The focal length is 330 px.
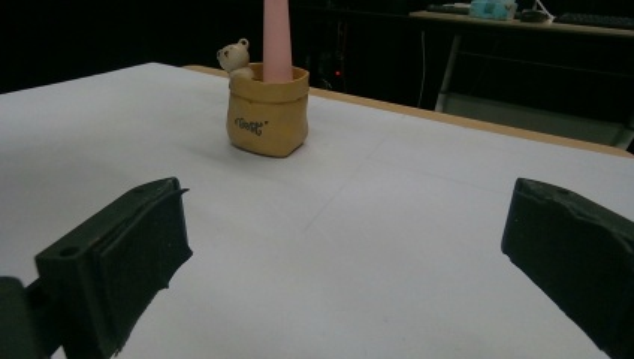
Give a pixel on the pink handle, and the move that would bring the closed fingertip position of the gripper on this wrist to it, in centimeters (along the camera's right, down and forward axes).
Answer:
[277,38], offset (-4.4, -13.9, 18.6)

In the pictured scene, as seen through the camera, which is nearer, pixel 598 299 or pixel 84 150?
pixel 598 299

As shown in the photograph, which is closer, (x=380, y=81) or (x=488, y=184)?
(x=488, y=184)

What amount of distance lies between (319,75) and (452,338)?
6.442 feet

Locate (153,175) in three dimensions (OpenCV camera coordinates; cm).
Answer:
(-14.7, -0.4, 29.2)

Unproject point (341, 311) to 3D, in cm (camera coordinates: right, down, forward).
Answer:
(1.4, 7.3, 18.0)

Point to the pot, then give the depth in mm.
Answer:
[268,118], 305 mm

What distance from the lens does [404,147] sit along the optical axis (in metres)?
0.362

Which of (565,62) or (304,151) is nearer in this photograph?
(304,151)

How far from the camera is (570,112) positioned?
4.541 ft

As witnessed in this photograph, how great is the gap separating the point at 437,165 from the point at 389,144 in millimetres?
61

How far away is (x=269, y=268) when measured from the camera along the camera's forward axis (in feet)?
0.670

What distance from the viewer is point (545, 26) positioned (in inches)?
38.22

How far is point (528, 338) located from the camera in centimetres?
16.9

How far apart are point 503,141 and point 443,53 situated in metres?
1.325

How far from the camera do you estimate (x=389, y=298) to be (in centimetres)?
18.8

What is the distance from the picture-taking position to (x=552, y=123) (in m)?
1.432

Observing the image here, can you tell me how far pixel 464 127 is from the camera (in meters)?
0.417

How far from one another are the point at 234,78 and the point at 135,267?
10.40 inches
